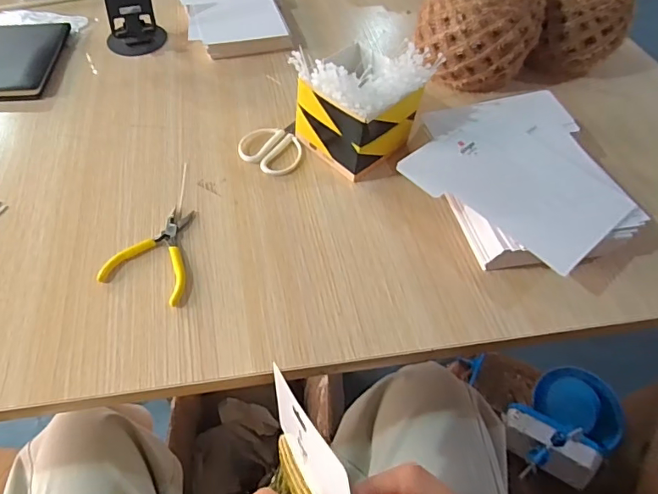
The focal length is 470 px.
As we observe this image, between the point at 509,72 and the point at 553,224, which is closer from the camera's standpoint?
the point at 553,224

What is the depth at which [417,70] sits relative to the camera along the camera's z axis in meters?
0.489

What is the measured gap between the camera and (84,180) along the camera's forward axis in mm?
524

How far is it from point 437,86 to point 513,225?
27.8 centimetres

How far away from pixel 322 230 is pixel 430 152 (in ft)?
0.475

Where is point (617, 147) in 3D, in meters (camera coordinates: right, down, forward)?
(0.357, -0.132, 0.645)

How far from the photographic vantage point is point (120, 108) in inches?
23.44

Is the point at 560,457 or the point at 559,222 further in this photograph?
the point at 560,457

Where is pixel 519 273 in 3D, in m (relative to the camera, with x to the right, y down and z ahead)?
(0.186, 0.021, 0.518)

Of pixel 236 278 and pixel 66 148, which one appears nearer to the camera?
pixel 236 278

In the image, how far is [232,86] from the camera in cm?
64.7

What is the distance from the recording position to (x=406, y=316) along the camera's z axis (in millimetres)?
474

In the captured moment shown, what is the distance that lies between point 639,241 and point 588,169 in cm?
9.0

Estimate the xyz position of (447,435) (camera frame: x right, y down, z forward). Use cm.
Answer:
(13.0, 21.0, 60.8)

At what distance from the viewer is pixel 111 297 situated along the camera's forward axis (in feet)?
1.477

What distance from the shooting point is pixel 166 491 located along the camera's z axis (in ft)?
2.058

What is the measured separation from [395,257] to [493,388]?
0.702 metres

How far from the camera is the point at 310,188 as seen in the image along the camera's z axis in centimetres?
55.0

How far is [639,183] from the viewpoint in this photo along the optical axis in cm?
61.0

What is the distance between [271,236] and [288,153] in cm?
12.4

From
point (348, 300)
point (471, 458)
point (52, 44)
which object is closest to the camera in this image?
point (348, 300)

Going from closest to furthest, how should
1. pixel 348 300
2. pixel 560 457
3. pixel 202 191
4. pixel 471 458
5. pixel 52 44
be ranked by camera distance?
pixel 348 300, pixel 202 191, pixel 471 458, pixel 52 44, pixel 560 457

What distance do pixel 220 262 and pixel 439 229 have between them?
0.788 feet
